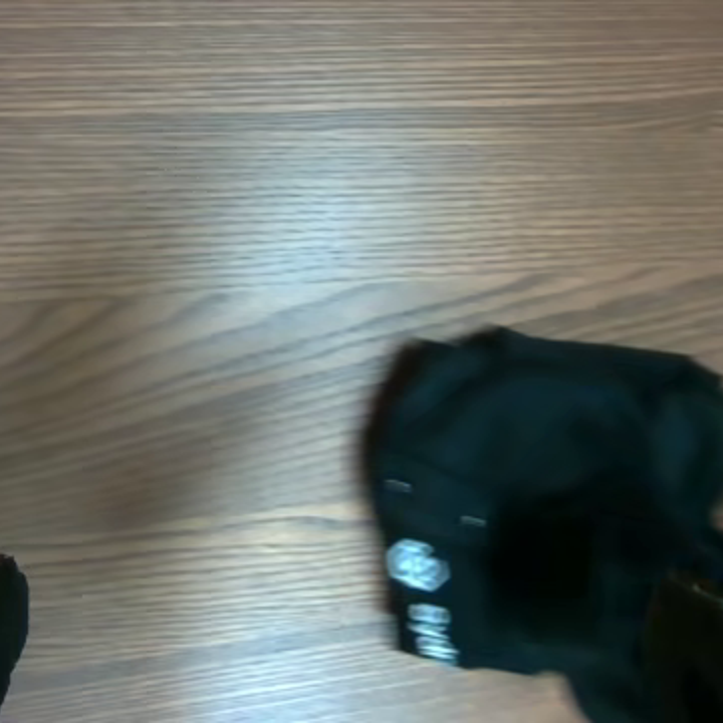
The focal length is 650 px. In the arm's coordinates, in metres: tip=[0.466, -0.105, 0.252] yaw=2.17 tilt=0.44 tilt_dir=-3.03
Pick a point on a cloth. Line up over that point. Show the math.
Cloth: pixel (555, 448)
Where the gripper would land: (233, 394)
Offset right in the picture ≈ 0.179 m
Offset up in the picture ≈ -0.030 m
Picture right, in the arm's axes = (cos(yaw), sin(yaw)) = (cos(2.17), sin(2.17)) = (-0.564, 0.826)
Picture up, in the arm's axes = (-sin(yaw), cos(yaw)) = (-0.826, -0.564)
Move = offset right * picture right + offset up * picture up = 0.179 * (-0.564, 0.826) + (-0.030) * (-0.826, -0.564) = (-0.076, 0.165) m
Target = tip + move = (0.466, -0.105) + (-0.076, 0.165) = (0.390, 0.060) m
Distance to move = sqrt((-0.076)^2 + 0.165^2) = 0.182 m
Lined up before moving (within 0.02 m)? 0.182 >= 0.02, so no
